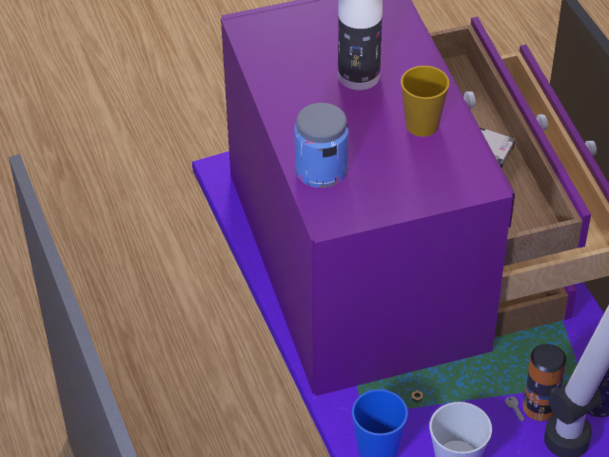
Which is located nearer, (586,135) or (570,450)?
(570,450)

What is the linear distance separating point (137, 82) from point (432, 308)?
5.817ft

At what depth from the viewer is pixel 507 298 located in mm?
2483

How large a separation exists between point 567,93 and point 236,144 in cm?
70.7

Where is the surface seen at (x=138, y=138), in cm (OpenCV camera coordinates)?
(-40.3, -21.8, 387.1)

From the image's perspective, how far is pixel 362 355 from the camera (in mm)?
2447

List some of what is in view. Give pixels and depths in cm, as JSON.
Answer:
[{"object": "cup", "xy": [423, 99], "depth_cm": 228.6}, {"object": "can", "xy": [542, 380], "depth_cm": 237.3}]

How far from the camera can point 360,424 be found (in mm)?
2387

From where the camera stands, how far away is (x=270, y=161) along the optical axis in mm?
2392

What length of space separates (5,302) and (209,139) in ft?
2.184

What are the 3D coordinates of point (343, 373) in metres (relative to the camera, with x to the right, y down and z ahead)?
(0.061, 0.225, 2.468)

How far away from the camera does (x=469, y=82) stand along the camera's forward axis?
2.686 m

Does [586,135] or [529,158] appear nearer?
[529,158]

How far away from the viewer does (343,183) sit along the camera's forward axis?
90.34 inches

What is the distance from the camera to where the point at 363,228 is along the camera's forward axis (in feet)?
7.333

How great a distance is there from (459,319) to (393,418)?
0.624 feet

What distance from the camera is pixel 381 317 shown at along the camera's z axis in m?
2.390

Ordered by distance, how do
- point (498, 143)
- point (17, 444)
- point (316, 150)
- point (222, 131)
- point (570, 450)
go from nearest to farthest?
point (316, 150)
point (570, 450)
point (498, 143)
point (17, 444)
point (222, 131)
